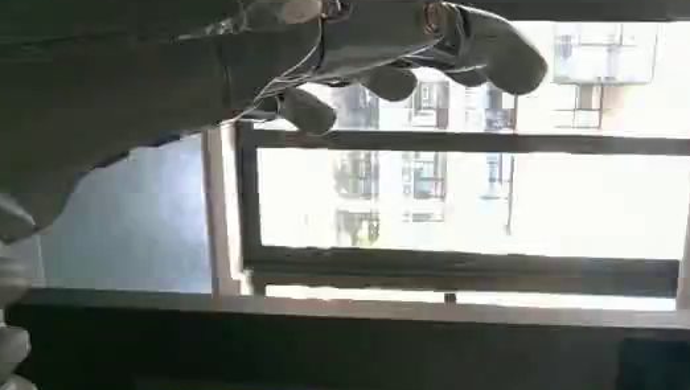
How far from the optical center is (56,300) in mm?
374

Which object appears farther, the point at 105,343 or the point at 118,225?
the point at 118,225

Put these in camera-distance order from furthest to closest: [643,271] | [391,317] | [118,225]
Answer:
[643,271] > [118,225] > [391,317]

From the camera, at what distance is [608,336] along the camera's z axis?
0.31 metres

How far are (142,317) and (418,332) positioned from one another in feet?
0.55

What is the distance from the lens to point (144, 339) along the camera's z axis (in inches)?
14.10

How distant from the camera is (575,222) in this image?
2.18 metres

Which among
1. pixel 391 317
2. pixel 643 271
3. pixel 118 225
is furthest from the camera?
pixel 643 271

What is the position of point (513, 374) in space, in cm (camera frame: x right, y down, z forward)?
(9.9, 10.5, 32.1)

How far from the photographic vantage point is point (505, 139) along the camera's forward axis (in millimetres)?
2130

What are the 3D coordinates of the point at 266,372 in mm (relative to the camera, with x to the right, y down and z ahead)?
(-47, 108, 347)

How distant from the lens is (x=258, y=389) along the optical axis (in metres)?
0.35

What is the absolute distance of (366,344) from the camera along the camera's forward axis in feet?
1.10

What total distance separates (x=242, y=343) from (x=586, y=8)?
6.355 ft

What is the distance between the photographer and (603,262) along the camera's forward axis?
2171 mm

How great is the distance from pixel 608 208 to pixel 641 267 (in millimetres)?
277

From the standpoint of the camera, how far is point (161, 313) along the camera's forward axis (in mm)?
355

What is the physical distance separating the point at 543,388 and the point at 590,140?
1955 mm

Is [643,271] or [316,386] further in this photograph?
[643,271]

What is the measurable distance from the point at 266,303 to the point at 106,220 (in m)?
0.20

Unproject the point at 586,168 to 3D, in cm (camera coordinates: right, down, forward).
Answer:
(91.9, -10.2, 211.6)

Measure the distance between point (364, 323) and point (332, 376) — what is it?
39mm
